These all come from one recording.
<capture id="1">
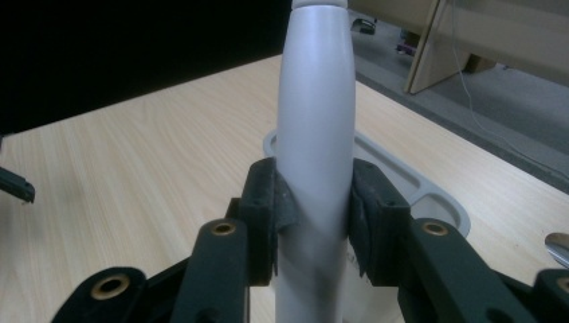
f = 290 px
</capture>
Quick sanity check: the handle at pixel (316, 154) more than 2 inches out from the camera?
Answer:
yes
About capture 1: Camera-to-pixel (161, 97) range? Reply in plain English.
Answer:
The range from the camera to pixel (161, 97) is 19.6 inches.
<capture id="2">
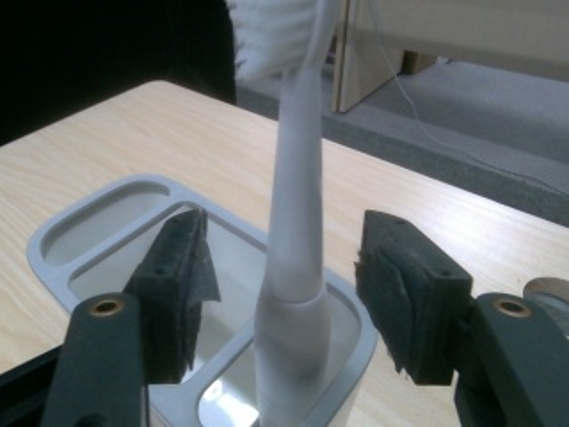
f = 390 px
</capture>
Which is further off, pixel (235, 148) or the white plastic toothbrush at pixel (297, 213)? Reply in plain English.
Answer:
Between the white plastic toothbrush at pixel (297, 213) and pixel (235, 148), the one that lies farther from the camera is pixel (235, 148).
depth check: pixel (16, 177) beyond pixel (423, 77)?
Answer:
no
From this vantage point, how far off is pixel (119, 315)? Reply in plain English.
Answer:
The camera's distance to pixel (119, 315) comes out to 2.5 inches.
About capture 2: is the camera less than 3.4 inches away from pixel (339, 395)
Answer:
no
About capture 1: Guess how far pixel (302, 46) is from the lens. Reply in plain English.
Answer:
The image puts pixel (302, 46) at a depth of 3.3 inches.
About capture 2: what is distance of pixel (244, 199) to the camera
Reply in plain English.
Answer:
The depth of pixel (244, 199) is 14.4 inches.
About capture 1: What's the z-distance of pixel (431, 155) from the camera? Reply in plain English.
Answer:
Pixel (431, 155) sits 15.6 inches from the camera.
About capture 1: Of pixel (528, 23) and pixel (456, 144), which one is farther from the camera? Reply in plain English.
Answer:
In terms of distance to the camera, between pixel (456, 144) and pixel (528, 23) the larger belongs to pixel (528, 23).
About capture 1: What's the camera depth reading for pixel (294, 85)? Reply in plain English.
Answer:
Relative to the camera, pixel (294, 85) sits at a depth of 3.3 inches.
